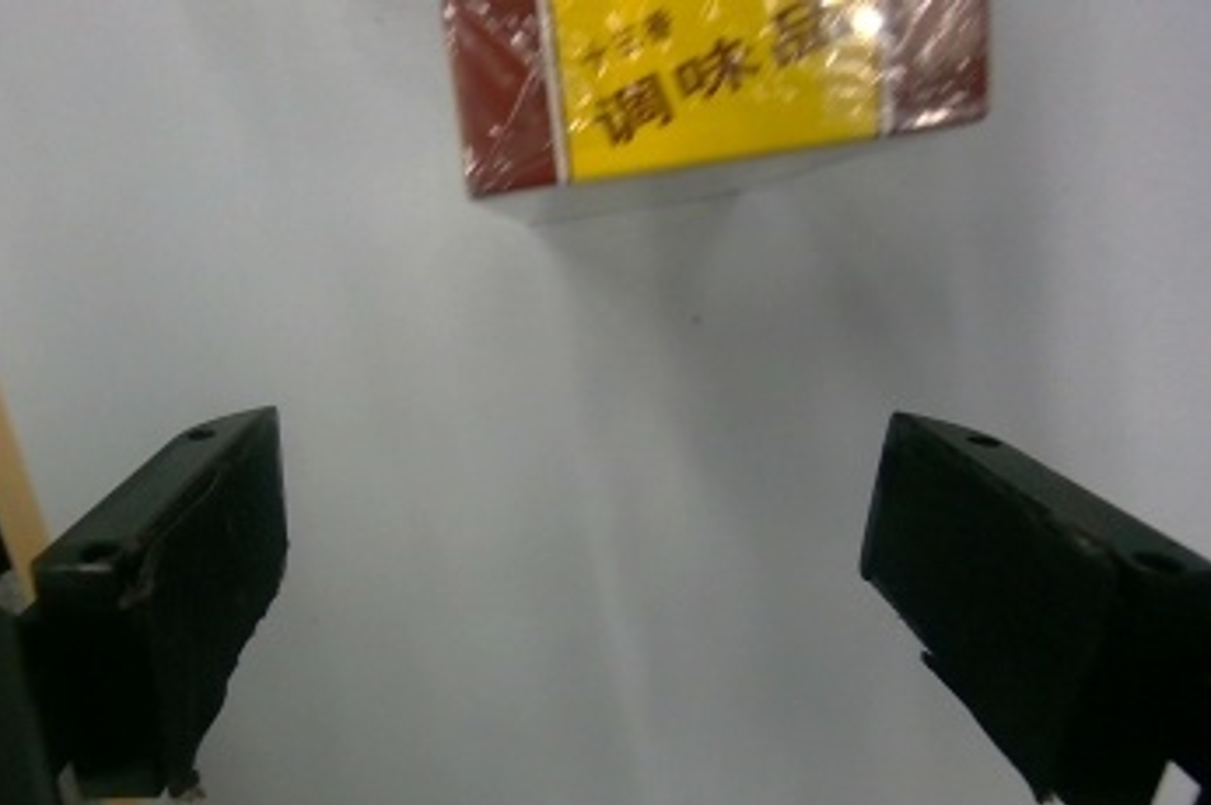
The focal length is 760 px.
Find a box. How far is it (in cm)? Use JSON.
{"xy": [617, 92], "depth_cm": 8.6}
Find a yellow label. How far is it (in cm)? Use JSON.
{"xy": [705, 78], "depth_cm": 8.5}
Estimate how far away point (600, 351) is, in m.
0.214
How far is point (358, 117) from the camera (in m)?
0.206
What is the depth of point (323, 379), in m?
0.222
